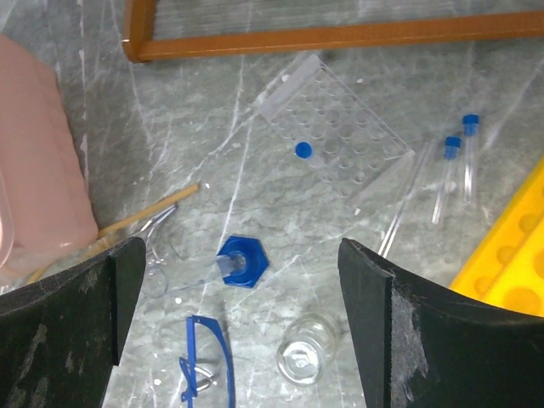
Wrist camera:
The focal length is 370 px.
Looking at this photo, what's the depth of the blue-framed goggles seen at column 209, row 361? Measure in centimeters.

39 centimeters

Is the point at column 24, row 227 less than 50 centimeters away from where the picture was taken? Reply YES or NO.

YES

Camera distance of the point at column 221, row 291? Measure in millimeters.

393 millimeters

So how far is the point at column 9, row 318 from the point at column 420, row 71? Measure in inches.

15 inches

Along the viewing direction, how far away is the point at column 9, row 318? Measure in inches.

3 inches

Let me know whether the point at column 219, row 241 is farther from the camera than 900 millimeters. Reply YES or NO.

NO

